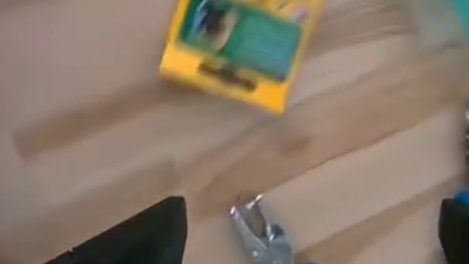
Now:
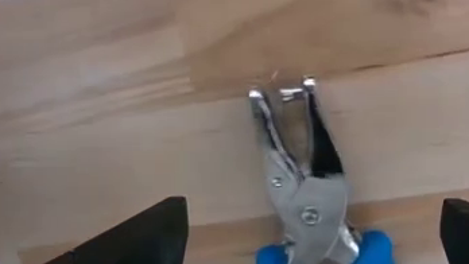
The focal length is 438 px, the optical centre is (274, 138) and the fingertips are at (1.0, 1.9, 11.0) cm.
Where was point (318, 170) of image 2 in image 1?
[274, 236]
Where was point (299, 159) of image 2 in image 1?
[262, 236]
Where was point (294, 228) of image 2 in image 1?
out of view
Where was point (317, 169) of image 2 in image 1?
[273, 239]
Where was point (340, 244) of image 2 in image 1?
out of view
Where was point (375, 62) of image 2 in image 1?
[286, 178]
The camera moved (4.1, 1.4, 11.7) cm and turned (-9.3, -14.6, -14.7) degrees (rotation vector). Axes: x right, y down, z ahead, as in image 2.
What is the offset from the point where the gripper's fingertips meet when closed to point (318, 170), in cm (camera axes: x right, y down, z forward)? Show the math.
Match in image 1: (274, 236)
Lens distortion: small
Without the rotation = (274, 236) rotated by (9.3, 14.6, 14.7) degrees = (369, 177)
Shift in x = 369 - 318 = 51 px
Pixels from centre = 369 - 274 = 95 px
Depth = (focal length * move right - pixels from centre * move ahead) / shift = (438 * 4.1 - 95 * 11.7) / 51 = (1795.8 - 1111.5) / 51 = 684.3 / 51 = 13.4 cm
Right of the camera = (x - centre x) * depth / focal length = (318 - 274) * 13.4 / 438 = 1.3 cm
Down from the camera = (y - centre y) * depth / focal length = (170 - 138) * 13.4 / 438 = 1.0 cm
From the fingertips = (right, down, depth) - fingertips = (1.3, 1.0, 13.4) - (1.0, 1.9, 11.0) = (0.3, -0.9, 2.4) cm
Between the fingers? no
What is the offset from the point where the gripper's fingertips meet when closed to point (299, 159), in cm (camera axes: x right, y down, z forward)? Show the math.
Match in image 1: (262, 236)
Lens distortion: small
Without the rotation = (262, 236) rotated by (9.3, 14.6, 14.7) degrees = (358, 173)
Shift in x = 358 - 299 = 59 px
Pixels from centre = 358 - 274 = 84 px
Depth = (focal length * move right - pixels from centre * move ahead) / shift = (438 * 4.1 - 84 * 11.7) / 59 = (1795.8 - 982.8) / 59 = 813 / 59 = 13.8 cm
Right of the camera = (x - centre x) * depth / focal length = (299 - 274) * 13.8 / 438 = 0.8 cm
Down from the camera = (y - centre y) * depth / focal length = (159 - 138) * 13.8 / 438 = 0.7 cm
From the fingertips = (right, down, depth) - fingertips = (0.8, 0.7, 13.8) - (1.0, 1.9, 11.0) = (-0.2, -1.2, 2.8) cm
Between the fingers? no
